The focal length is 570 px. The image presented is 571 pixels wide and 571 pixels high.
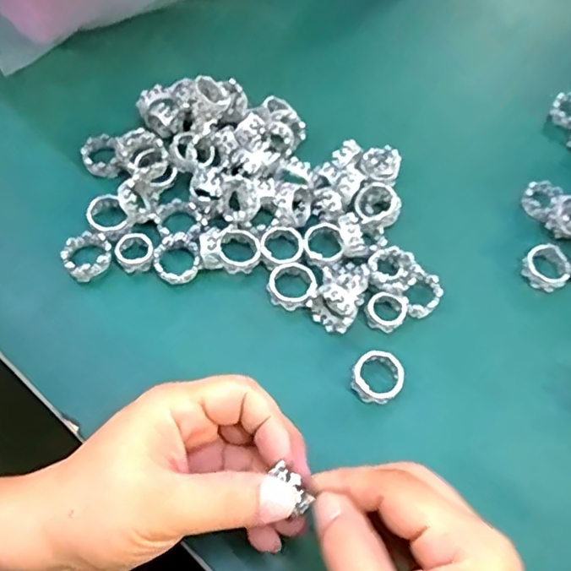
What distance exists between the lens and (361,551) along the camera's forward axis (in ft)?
0.698

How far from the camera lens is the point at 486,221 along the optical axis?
15.51 inches

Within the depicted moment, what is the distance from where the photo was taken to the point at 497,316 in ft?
1.156

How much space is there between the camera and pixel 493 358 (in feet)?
1.113

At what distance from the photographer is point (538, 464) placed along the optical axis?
31.3cm

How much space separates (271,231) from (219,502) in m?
0.177

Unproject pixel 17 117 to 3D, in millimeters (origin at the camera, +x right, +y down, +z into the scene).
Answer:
(-184, -115, 394)

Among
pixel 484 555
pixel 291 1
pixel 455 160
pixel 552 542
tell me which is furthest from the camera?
pixel 291 1

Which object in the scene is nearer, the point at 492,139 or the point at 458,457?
the point at 458,457

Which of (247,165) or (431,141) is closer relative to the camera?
(247,165)

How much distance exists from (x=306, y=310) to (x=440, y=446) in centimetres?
10.7

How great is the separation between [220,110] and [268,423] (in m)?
0.226

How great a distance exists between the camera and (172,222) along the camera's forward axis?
371 mm

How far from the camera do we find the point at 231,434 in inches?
10.43

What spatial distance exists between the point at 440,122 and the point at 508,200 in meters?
0.089

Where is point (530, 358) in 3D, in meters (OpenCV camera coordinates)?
(0.146, 0.043, 0.342)

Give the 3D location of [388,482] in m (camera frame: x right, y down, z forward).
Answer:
(0.040, 0.077, 0.223)

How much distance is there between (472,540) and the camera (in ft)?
0.667

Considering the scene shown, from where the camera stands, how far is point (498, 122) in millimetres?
449

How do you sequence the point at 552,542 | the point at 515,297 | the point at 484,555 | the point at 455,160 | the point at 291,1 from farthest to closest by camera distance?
the point at 291,1 → the point at 455,160 → the point at 515,297 → the point at 552,542 → the point at 484,555

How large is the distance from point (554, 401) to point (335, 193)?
178 mm

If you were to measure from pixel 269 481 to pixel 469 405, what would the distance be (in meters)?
0.146

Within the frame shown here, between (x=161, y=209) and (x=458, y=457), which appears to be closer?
(x=458, y=457)
